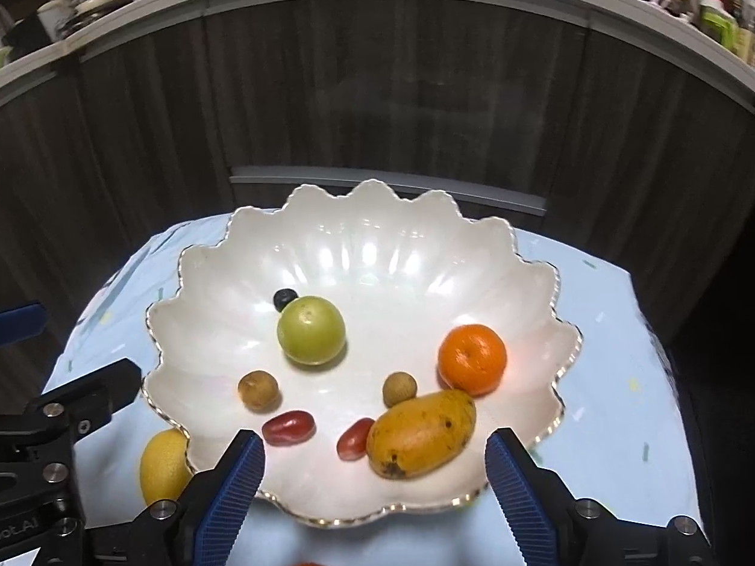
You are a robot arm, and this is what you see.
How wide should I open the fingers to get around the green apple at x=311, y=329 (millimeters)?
46 mm.
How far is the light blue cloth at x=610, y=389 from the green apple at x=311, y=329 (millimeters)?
234 mm.
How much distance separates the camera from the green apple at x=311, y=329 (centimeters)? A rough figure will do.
24 cm.
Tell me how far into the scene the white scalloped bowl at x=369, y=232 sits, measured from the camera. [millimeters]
322 mm.
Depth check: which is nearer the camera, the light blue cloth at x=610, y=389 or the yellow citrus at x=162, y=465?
The yellow citrus.
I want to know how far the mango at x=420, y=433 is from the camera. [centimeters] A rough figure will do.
19 cm.
